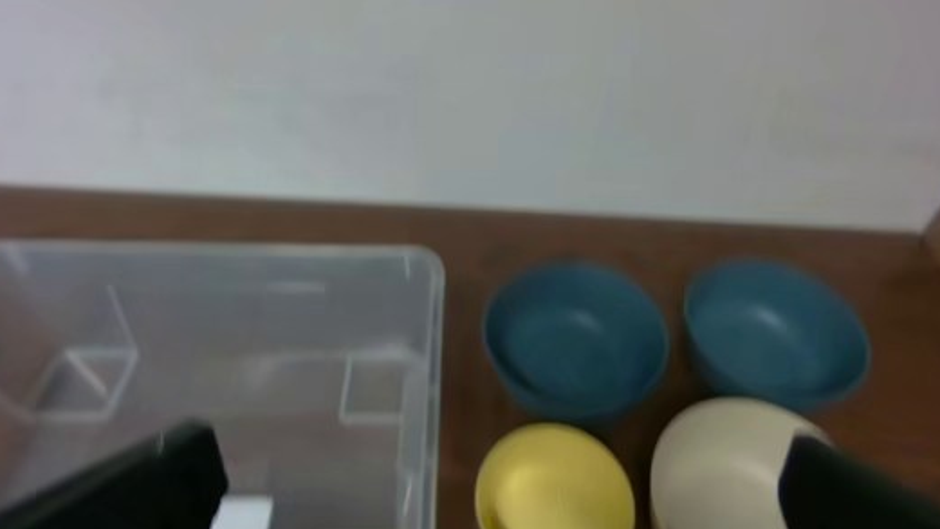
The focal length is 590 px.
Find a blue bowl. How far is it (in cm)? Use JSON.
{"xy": [780, 345], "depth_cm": 61.0}
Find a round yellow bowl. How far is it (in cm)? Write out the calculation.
Position in the image: (552, 491)
Edge pixels: (475, 505), (634, 505)
Size in the image = 634 - 475 = 159 px
Real size ≈ 12.1 cm
Distance = focal length * real size / size in the image = 590 * 12.1 / 159 = 44.9 cm
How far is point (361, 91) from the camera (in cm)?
62.2
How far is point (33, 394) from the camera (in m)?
0.518
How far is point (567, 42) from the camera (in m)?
0.584
